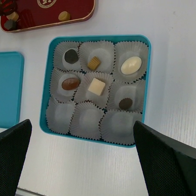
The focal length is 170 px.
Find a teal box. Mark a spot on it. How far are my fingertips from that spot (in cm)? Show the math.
Where the fingertips would meet: pixel (81, 123), depth: about 14.9 cm
Teal box: pixel (46, 86), depth: about 33.1 cm
Ahead = object depth - fingertip depth = 33.1 - 14.9 = 18.2 cm
Right of the fingertips: about -7.2 cm
Down from the fingertips: about -5.1 cm
Total distance = sqrt(ahead^2 + right^2 + down^2) = sqrt(18.2^2 + (-7.2)^2 + (-5.1)^2) = 20.2 cm
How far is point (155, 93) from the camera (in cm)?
31.0
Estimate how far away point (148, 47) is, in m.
0.29
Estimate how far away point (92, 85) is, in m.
0.33
